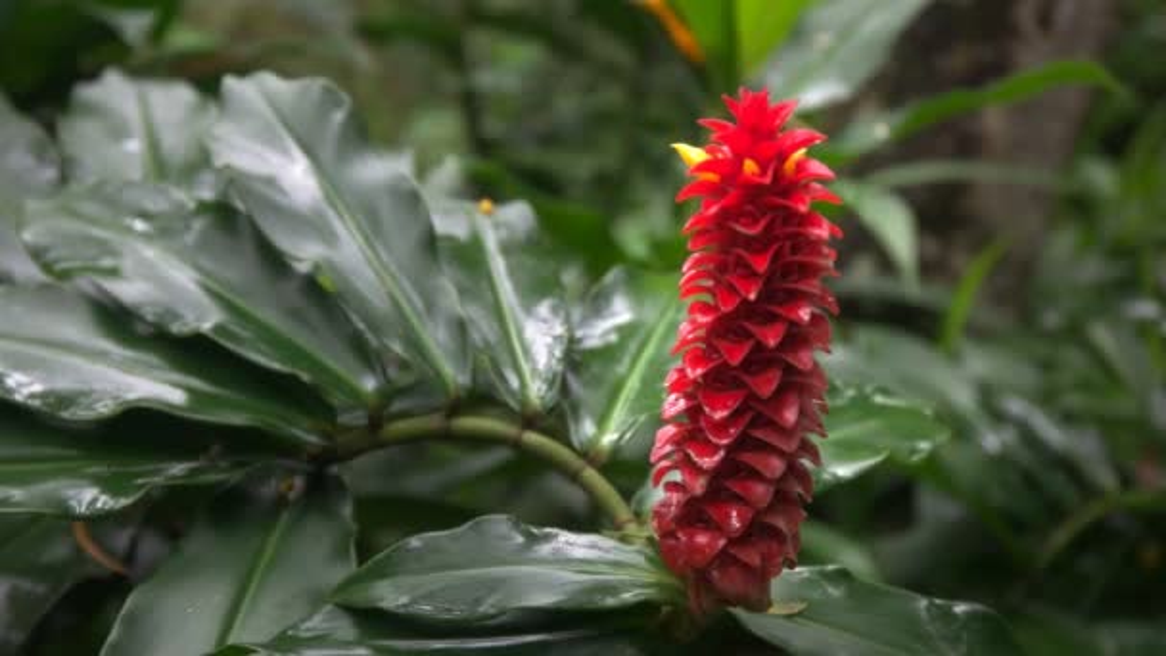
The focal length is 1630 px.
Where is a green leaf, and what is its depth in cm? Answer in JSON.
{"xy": [202, 281], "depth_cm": 67.3}
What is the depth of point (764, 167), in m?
0.547
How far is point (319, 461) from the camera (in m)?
0.659
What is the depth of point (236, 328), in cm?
65.6
